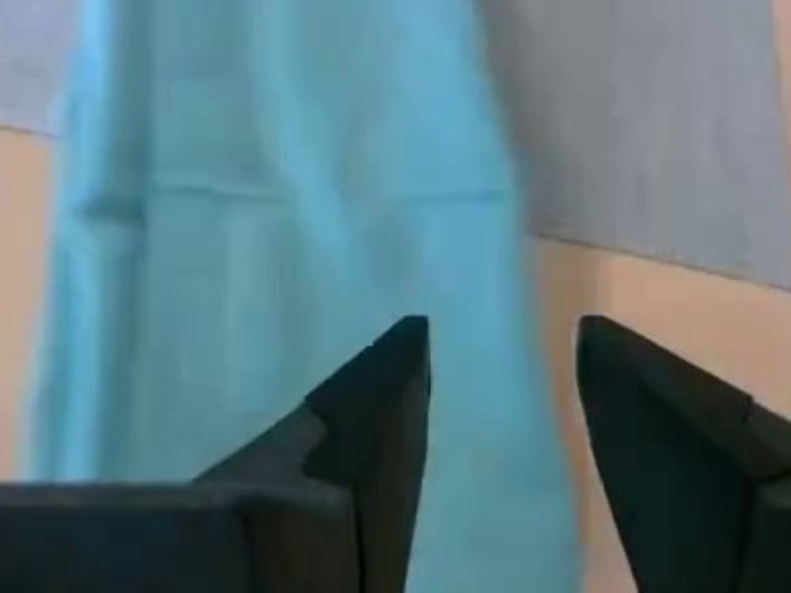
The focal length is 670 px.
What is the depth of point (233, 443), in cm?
16.5
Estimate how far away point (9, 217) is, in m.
0.179
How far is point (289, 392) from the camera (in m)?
0.174
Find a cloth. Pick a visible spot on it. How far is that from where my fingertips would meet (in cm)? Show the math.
Where the fingertips would meet: pixel (506, 346), depth ≈ 11.0 cm
Cloth: pixel (289, 200), depth ≈ 19.2 cm
Ahead = object depth - fingertip depth = 19.2 - 11.0 = 8.2 cm
Right of the fingertips ≈ -5.5 cm
Down from the fingertips ≈ -2.7 cm
Distance = √(ahead² + right² + down²) = √(8.2² + (-5.5)² + (-2.7)²) = 10.2 cm
